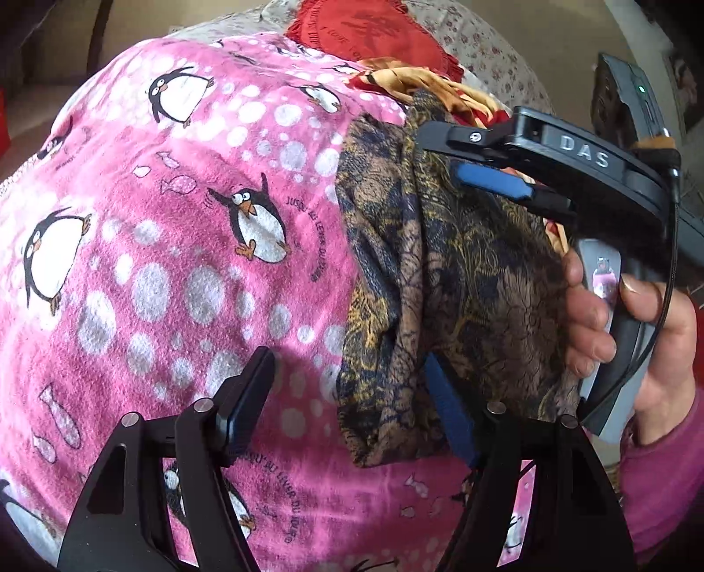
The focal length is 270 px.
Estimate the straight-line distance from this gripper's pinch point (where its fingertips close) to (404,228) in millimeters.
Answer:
74

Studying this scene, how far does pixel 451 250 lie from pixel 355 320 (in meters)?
0.077

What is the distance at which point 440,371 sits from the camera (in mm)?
97

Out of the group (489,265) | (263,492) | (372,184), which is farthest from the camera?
(489,265)

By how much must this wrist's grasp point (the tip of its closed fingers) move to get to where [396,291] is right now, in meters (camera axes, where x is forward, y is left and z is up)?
(0.005, -0.025, 0.033)

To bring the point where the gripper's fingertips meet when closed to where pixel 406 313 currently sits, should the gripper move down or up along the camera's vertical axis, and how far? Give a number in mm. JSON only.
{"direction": "up", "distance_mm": 23}

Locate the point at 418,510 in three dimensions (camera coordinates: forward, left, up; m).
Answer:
(0.125, -0.045, -0.141)

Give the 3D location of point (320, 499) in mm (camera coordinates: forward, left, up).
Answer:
(102, 13, -103)

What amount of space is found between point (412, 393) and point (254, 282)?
8.7 cm

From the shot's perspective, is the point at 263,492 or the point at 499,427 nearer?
the point at 499,427

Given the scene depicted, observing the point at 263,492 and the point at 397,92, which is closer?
the point at 263,492

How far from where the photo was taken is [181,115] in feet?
0.426

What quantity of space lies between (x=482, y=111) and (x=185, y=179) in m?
0.358

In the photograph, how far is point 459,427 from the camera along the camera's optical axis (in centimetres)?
7.3

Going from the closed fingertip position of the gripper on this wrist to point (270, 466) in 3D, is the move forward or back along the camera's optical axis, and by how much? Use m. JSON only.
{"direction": "back", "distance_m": 0.033}

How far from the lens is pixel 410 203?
0.149 meters

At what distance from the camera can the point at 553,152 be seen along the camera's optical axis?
69 mm

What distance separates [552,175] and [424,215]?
85mm

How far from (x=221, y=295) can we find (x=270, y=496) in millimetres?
92

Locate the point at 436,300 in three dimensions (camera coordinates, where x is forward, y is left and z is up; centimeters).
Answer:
(15.2, -5.2, -0.7)

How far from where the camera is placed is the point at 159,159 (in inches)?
4.39

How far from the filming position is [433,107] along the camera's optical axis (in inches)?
7.19

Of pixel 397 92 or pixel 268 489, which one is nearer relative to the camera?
pixel 268 489

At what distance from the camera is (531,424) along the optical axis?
0.065 meters

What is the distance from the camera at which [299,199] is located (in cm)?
15.3

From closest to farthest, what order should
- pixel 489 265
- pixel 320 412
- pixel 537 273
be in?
pixel 320 412 < pixel 489 265 < pixel 537 273

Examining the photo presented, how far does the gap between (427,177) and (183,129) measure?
0.166m
